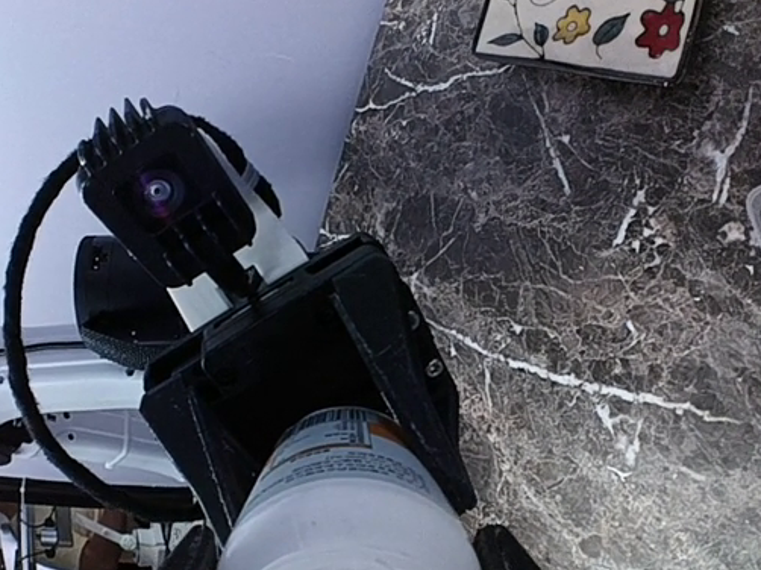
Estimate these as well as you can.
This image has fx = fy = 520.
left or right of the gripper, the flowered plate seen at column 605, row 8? right
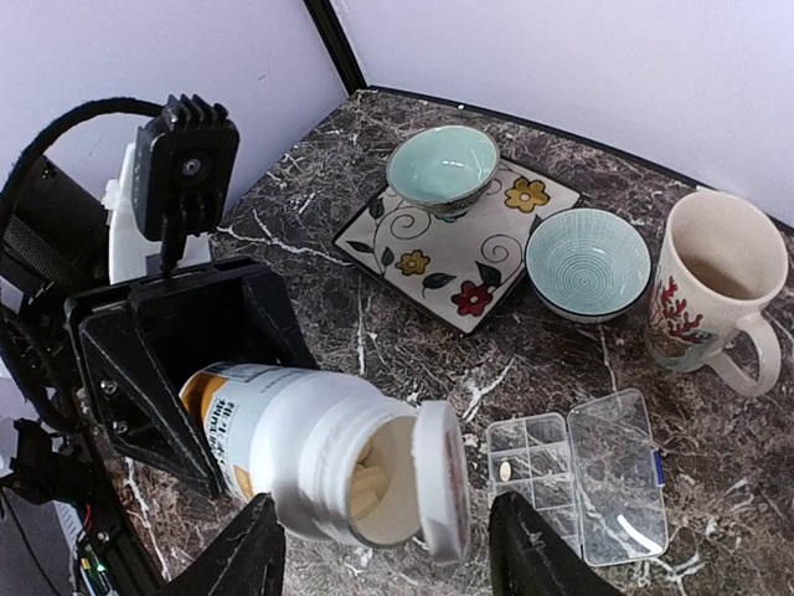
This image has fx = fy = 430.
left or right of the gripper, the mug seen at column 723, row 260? right
